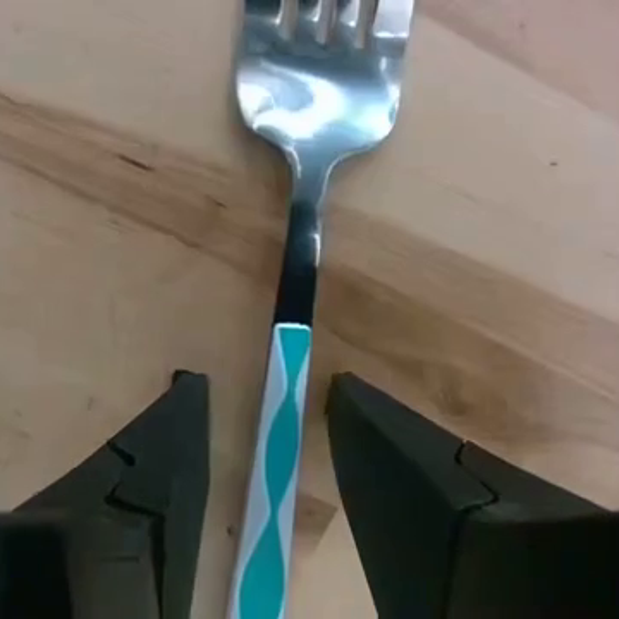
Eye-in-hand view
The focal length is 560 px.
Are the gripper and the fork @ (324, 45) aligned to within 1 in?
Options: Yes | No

No

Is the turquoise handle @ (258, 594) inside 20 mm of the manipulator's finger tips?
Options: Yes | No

No

